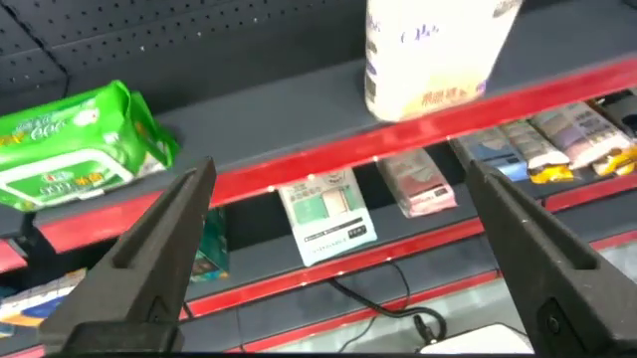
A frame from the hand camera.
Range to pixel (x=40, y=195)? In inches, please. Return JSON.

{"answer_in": 13.9}

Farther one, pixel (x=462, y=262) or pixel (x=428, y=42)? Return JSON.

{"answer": "pixel (x=462, y=262)"}

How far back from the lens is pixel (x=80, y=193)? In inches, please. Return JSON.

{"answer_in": 14.5}

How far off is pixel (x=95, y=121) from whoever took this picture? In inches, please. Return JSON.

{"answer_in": 12.6}

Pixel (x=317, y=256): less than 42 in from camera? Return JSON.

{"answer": true}

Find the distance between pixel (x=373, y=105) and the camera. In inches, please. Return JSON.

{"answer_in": 16.0}

